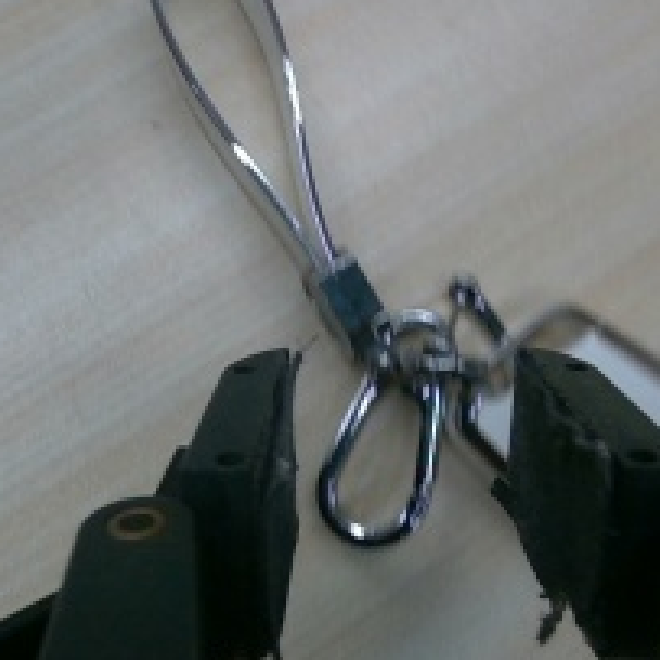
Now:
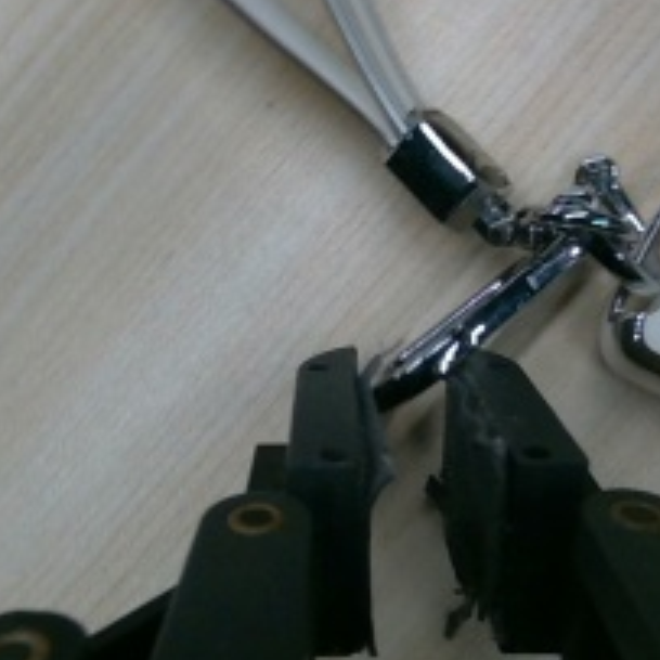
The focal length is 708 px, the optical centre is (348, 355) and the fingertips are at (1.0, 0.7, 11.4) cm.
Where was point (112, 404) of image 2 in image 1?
out of view
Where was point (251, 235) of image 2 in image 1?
[106, 228]
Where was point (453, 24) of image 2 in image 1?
[324, 111]
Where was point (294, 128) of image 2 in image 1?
[169, 150]
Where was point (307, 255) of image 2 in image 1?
[149, 260]
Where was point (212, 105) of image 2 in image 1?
[106, 108]
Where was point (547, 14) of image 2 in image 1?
[401, 130]
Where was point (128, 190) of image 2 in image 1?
[8, 155]
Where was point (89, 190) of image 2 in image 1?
out of view
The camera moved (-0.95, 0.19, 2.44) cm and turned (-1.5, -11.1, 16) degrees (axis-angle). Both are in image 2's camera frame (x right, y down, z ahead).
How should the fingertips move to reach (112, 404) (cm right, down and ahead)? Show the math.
In image 1: out of view, so can't triangulate
Depth ≈ 11.9 cm
Right of the camera = (x - centre x) · depth / focal length = (112 - 348) · 11.9 / 708 = -4.0 cm
Down from the camera = (y - centre y) · depth / focal length = (404 - 355) · 11.9 / 708 = 0.8 cm
From the fingertips = (right, down, depth) - fingertips = (-4.0, 0.8, 11.9) - (1.0, 0.7, 11.4) = (-5.0, 0.1, 0.5) cm
Would closing now pinch that exact spot? maybe
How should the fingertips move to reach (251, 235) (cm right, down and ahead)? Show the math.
In image 1: (106, 228)
Lens distortion: small
Corrected for the turn = (106, 228) rotated by (1.5, 11.1, -16) degrees = (223, 266)
Disparity in y = 266 - 235 = 31 px
Pixels from centre = 266 - 355 = -89 px
Depth = (focal length · move down - pixels from centre · move ahead) / disparity = (708 · 0.19 - (-89) · 2.44) / 31 = (134.52 - (-217.16)) / 31 = 351.68 / 31 = 11.3 cm
Right of the camera = (x - centre x) · depth / focal length = (251 - 348) · 11.3 / 708 = -1.5 cm
Down from the camera = (y - centre y) · depth / focal length = (235 - 355) · 11.3 / 708 = -1.9 cm
From the fingertips = (right, down, depth) - fingertips = (-1.5, -1.9, 11.3) - (1.0, 0.7, 11.4) = (-2.5, -2.6, -0.1) cm
Would closing now pinch that exact spot? no
